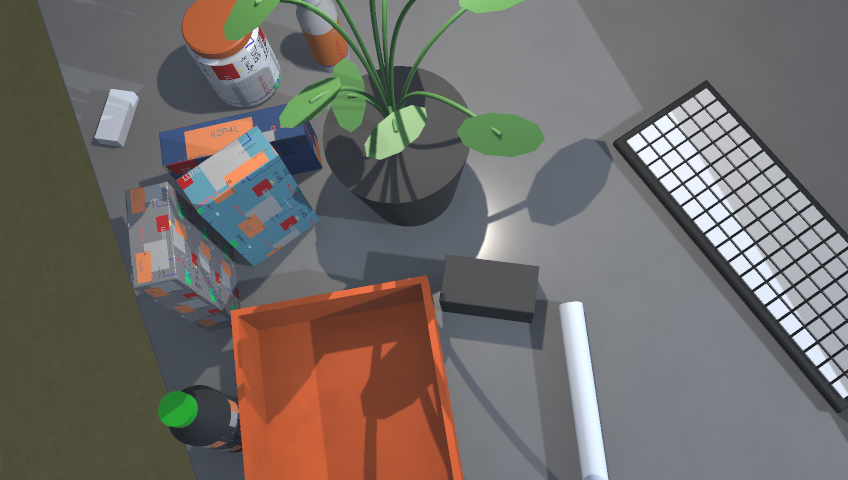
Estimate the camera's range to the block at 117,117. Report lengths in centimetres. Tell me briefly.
Roughly 94.9 centimetres.
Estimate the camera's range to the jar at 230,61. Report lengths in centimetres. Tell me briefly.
Roughly 85.8 centimetres.
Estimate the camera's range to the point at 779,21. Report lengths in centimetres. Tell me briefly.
Roughly 93.2 centimetres.
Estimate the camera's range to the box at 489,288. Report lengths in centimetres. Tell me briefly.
Roughly 81.2 centimetres.
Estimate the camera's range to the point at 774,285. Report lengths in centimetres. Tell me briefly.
Roughly 82.1 centimetres.
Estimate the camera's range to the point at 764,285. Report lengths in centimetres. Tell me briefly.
Roughly 82.2 centimetres.
